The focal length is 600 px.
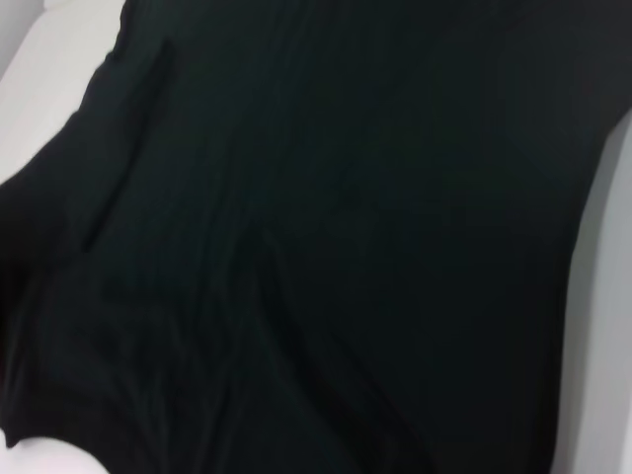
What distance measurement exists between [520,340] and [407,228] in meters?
0.073

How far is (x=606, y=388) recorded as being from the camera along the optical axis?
197 mm

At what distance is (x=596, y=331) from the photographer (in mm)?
205

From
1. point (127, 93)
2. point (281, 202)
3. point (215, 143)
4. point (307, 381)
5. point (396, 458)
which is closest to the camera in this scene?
point (396, 458)

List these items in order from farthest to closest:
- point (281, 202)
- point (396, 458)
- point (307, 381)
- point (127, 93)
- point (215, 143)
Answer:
1. point (127, 93)
2. point (215, 143)
3. point (281, 202)
4. point (307, 381)
5. point (396, 458)

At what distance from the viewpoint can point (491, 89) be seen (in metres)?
0.271

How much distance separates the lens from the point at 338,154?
0.315m

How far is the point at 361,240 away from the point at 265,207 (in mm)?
75

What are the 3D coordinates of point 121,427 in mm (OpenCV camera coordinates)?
(-108, 102, 326)

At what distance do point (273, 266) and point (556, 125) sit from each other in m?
0.149

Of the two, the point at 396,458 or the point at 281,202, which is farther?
the point at 281,202

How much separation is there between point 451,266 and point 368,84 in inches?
4.93

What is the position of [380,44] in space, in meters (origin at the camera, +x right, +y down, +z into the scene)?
(0.032, -0.107, 0.330)

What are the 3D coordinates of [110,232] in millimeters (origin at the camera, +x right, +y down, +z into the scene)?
(-149, -4, 423)

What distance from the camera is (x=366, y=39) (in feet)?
1.114

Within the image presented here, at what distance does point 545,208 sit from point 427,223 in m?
0.051

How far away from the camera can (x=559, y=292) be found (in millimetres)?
216

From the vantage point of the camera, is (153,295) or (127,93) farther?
(127,93)

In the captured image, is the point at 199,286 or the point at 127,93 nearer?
the point at 199,286

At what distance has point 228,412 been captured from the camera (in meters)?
0.284

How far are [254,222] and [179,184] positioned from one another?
88 mm

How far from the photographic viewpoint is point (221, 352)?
11.99 inches

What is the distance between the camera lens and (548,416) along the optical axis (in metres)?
0.202
